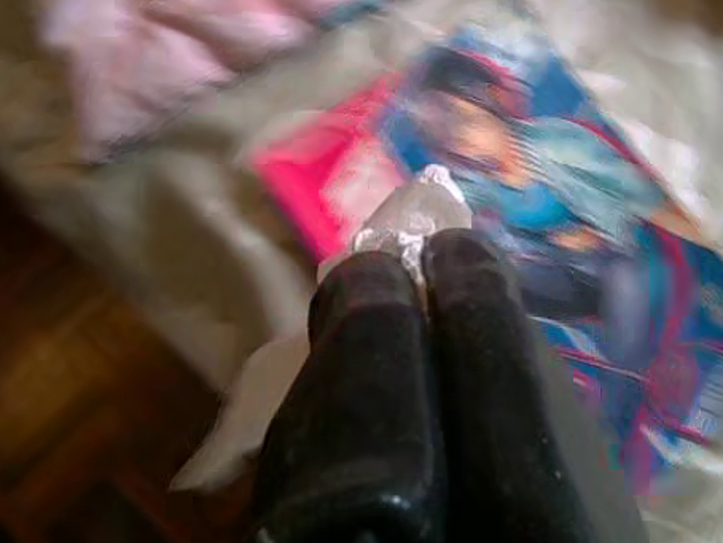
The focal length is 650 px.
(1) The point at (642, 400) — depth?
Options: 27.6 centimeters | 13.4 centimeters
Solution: 27.6 centimeters
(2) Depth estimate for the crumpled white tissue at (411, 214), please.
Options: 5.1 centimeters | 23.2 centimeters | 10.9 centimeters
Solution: 10.9 centimeters
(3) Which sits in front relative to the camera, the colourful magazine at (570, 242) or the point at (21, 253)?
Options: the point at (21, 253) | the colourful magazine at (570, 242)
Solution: the colourful magazine at (570, 242)
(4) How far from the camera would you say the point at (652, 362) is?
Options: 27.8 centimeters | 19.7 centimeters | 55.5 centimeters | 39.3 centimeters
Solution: 27.8 centimeters
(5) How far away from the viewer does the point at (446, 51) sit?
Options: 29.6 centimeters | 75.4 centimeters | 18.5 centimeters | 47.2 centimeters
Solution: 29.6 centimeters
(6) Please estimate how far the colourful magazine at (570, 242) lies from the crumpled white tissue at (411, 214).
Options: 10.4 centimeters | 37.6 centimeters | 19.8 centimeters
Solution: 19.8 centimeters
